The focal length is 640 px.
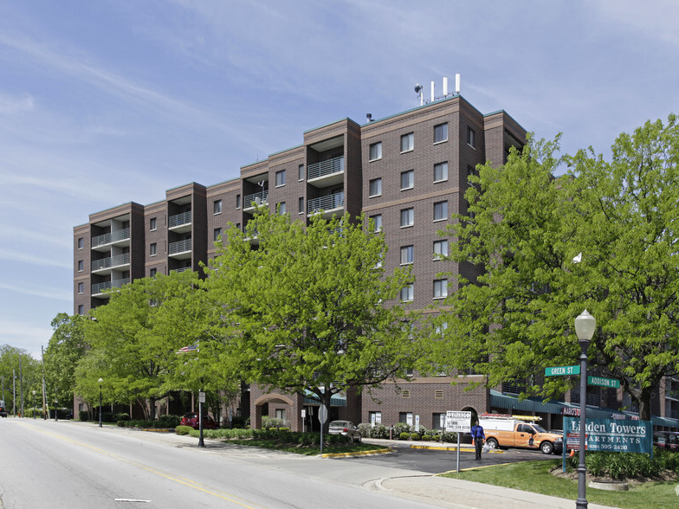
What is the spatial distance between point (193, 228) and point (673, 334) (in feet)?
171

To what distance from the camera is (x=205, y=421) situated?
47.9m

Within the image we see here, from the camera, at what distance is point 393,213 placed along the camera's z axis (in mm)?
47114

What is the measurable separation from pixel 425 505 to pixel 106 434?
107 feet

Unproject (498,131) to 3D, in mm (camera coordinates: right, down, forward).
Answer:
(11507, -8940, 46375)

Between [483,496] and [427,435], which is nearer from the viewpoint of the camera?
[483,496]

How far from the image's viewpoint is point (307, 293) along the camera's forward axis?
30.1 m

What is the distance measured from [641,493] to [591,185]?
10.2 m

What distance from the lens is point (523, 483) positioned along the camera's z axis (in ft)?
62.1

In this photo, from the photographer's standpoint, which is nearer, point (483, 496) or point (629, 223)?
point (483, 496)

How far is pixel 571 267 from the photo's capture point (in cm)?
2031

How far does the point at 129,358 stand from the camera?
4995 cm

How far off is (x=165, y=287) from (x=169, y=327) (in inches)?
556

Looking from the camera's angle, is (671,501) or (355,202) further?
(355,202)

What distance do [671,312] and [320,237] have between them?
16864mm

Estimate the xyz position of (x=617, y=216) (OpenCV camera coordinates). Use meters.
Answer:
(9.22, -1.25, 21.27)

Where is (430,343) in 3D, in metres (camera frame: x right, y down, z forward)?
(3.79, 3.72, 26.82)

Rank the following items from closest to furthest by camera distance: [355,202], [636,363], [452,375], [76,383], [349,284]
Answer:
1. [636,363]
2. [349,284]
3. [452,375]
4. [355,202]
5. [76,383]

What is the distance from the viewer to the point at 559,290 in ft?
66.9

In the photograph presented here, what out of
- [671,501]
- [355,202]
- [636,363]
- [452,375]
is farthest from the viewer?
[355,202]

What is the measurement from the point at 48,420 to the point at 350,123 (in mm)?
52507

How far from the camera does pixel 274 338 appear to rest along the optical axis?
2962 cm

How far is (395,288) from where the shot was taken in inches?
1269
